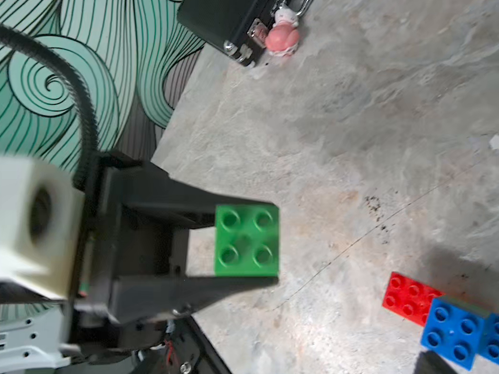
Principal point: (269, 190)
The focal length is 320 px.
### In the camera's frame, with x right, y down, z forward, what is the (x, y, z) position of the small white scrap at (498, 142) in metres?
[0.216, -0.042, 0.323]

